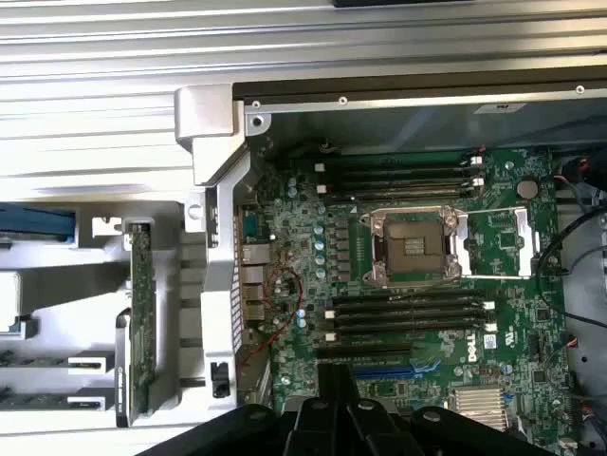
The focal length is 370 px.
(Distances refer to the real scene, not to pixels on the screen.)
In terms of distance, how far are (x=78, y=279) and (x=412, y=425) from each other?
0.30m

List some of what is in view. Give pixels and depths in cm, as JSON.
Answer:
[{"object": "processor socket", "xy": [414, 248], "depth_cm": 36.1}, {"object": "ram", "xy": [121, 370], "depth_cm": 29.5}]

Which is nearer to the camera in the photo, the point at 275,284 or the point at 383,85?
the point at 383,85

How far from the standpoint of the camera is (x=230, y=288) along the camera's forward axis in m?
0.21

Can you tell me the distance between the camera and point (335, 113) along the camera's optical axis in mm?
227

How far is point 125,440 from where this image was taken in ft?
1.22

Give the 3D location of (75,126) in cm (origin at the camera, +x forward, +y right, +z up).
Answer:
(38.9, -23.9, 11.1)

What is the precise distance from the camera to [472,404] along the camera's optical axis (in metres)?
0.35

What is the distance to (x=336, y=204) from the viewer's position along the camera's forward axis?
36.2cm

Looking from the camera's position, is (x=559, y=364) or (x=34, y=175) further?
(x=34, y=175)

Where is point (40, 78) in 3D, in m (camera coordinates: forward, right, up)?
(0.392, -0.279, 0.163)

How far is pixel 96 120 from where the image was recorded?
0.39 m

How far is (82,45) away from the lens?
0.39 metres

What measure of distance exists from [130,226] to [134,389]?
0.437 feet

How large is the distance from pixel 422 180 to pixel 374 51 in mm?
145

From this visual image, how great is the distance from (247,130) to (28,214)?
7.74 inches

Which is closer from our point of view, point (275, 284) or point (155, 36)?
point (275, 284)

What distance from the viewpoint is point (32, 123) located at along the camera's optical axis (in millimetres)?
389
